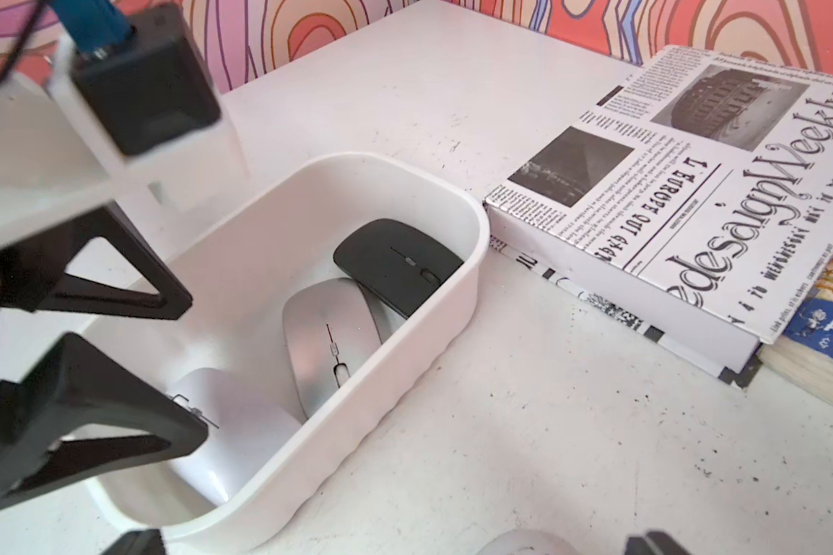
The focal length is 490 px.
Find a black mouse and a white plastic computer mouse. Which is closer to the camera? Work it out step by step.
Black mouse: pixel (390, 256), depth ≈ 34.4 cm
White plastic computer mouse: pixel (328, 322), depth ≈ 30.9 cm
Compare the depths: 30.9 < 34.4
Answer: white plastic computer mouse
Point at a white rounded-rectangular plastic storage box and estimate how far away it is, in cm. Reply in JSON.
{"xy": [260, 256], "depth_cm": 37.3}
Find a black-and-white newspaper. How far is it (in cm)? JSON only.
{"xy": [708, 181], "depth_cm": 31.8}
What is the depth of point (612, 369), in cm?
28.6
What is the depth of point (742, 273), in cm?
26.5
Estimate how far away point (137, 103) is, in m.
0.136
